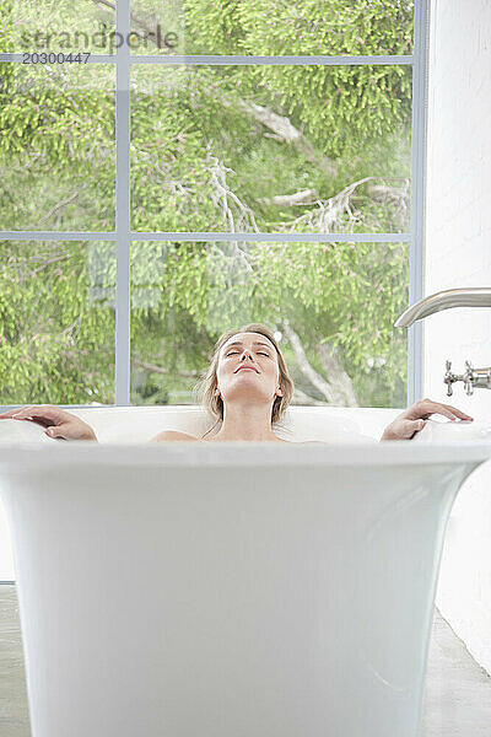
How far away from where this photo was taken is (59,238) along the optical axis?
3.36 metres

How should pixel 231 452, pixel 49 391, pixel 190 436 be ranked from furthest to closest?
pixel 49 391, pixel 190 436, pixel 231 452

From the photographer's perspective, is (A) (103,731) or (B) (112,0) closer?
(A) (103,731)

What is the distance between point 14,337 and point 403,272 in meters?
1.45

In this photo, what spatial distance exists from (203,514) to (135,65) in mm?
2508

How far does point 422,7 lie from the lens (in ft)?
11.0

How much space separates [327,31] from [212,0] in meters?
0.44

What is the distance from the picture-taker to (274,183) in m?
3.40

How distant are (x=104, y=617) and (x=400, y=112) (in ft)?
8.32

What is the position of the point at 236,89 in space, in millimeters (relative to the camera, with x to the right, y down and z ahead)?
(-34, -1030, 3404)

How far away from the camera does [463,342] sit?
257cm

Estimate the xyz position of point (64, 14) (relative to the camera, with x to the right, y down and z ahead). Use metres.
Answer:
(-0.67, -1.30, 3.40)

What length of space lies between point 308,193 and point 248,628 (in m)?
2.31

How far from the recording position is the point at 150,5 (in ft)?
11.1

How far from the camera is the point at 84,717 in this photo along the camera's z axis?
1.41m

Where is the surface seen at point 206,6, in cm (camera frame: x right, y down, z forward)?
(-14, -133, 340)

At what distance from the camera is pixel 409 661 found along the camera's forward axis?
1.45m

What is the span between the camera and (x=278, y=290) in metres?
3.38

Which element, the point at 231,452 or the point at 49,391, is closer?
the point at 231,452

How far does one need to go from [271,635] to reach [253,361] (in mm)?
1044

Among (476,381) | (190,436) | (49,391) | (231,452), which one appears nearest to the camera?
(231,452)

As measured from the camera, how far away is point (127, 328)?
11.1 ft

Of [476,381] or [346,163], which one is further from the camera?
[346,163]
